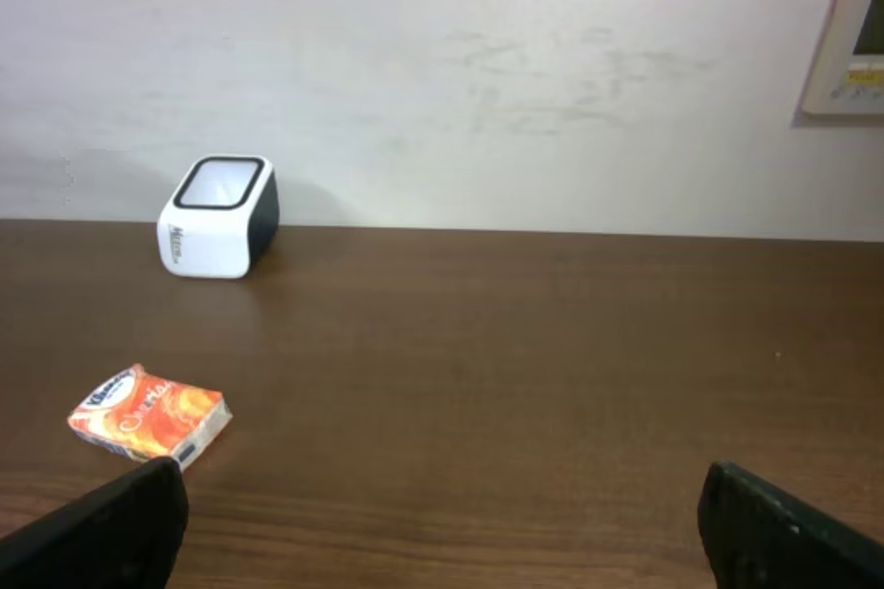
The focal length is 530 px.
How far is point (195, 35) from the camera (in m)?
0.545
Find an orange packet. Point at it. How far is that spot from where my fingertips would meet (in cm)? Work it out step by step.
Where the fingertips would meet: at (439, 487), depth: about 9.5 cm
Orange packet: at (148, 416), depth: about 31.0 cm
Ahead = object depth - fingertip depth = 31.0 - 9.5 = 21.5 cm
Right of the fingertips: about -17.2 cm
Down from the fingertips: about 3.8 cm
Total distance = sqrt(ahead^2 + right^2 + down^2) = sqrt(21.5^2 + (-17.2)^2 + 3.8^2) = 27.8 cm
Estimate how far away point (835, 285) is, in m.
0.521
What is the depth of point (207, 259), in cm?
50.9
